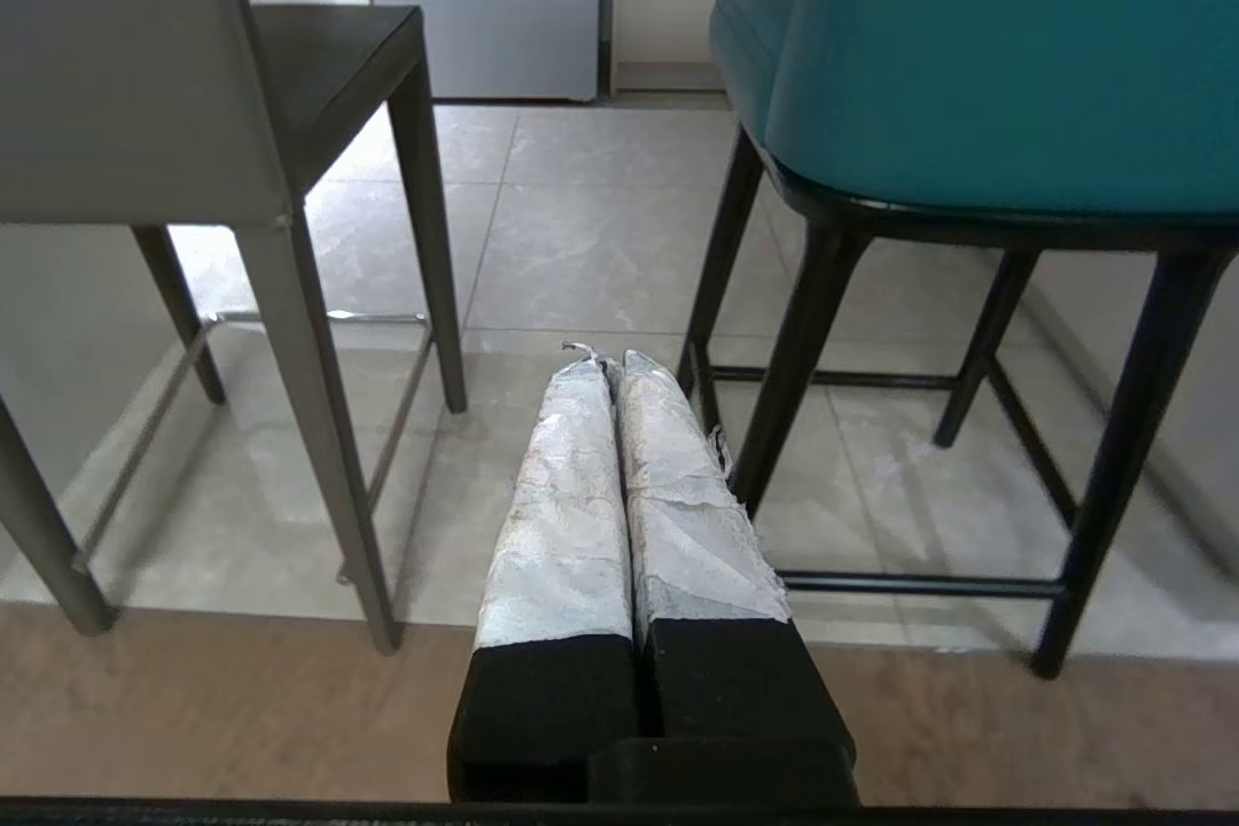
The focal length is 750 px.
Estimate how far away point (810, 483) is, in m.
1.050
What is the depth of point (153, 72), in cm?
43.6
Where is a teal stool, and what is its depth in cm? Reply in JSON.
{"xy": [1022, 127], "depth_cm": 43.5}
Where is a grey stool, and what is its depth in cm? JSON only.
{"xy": [140, 113], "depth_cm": 45.3}
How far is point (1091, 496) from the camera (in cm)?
69.1
